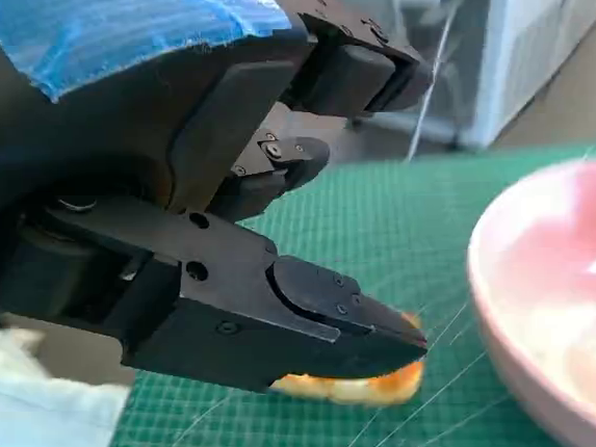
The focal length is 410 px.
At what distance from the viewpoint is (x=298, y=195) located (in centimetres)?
44.0

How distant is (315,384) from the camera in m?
0.257

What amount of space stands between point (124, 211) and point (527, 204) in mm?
275

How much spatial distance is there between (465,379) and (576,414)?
0.110 metres

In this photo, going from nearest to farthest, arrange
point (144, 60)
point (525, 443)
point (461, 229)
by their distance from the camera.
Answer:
point (144, 60), point (525, 443), point (461, 229)

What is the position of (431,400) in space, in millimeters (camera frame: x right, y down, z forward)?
(85, 114, 262)

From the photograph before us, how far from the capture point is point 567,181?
0.277 meters

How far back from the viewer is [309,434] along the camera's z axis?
0.842 ft

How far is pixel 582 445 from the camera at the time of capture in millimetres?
173

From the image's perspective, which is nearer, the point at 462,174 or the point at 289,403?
the point at 289,403

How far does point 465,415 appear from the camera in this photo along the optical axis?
0.825ft

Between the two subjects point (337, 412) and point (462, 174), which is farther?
point (462, 174)

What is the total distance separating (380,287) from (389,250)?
4.3 centimetres

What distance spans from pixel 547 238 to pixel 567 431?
0.471 ft

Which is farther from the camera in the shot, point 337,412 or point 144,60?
point 337,412

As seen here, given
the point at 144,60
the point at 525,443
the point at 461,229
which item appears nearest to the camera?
the point at 144,60

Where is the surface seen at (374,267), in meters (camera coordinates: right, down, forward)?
(0.065, 0.038, 0.351)

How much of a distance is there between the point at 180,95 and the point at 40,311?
42 mm

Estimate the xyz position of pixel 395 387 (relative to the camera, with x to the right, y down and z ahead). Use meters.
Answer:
(0.060, 0.100, 0.249)

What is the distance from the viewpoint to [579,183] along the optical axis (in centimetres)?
27.9

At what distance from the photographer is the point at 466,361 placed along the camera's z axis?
277 mm

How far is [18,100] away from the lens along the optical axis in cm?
4.9
